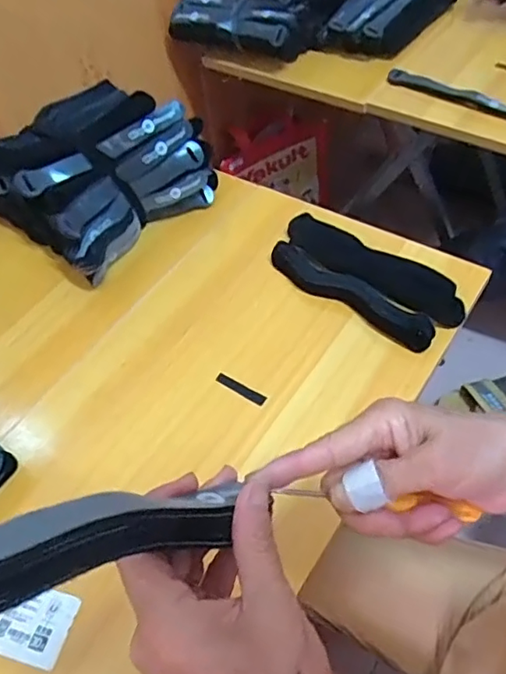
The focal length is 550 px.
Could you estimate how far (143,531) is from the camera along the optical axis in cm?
20.1

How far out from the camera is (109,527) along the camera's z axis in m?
0.19

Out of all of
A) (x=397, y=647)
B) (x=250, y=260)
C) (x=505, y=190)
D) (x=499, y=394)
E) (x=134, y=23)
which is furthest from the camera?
(x=505, y=190)

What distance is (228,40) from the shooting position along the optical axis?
2.735 feet

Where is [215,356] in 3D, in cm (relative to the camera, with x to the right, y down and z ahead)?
(-3.5, 1.9, 53.0)

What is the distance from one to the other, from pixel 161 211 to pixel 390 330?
31.3cm

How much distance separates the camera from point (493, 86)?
2.547 feet

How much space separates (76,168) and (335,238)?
0.28 metres

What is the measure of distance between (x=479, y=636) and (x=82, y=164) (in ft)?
1.86

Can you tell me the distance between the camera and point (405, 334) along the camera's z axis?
50.6 centimetres

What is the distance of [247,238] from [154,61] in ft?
1.57

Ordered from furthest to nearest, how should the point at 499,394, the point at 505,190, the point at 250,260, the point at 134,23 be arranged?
1. the point at 505,190
2. the point at 499,394
3. the point at 134,23
4. the point at 250,260

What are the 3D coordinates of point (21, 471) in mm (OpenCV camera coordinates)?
(-202, 118, 489)

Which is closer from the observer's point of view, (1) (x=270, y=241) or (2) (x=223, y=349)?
(2) (x=223, y=349)

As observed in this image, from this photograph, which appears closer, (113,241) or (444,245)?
(113,241)

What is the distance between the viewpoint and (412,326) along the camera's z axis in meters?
0.50

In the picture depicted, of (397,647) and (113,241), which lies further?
(113,241)

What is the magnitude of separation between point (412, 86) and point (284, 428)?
0.55 metres

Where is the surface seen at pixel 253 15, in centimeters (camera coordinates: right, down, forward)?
(0.1, -46.1, 80.1)

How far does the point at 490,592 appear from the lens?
442mm

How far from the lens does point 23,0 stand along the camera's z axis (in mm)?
696

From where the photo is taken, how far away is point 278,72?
83.6 centimetres

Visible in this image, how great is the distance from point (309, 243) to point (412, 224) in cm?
70.7
